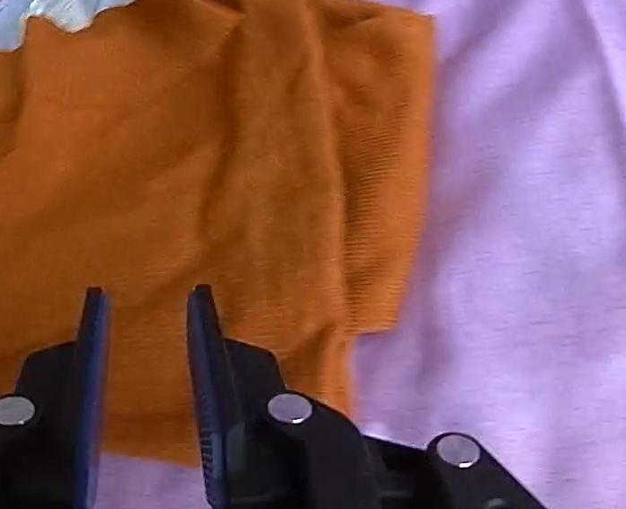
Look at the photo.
I'd like the distance from the camera to the folded orange garment at (140, 191). A rough figure will do. Write "n/a" for anything that's not in the picture.
about 20 cm

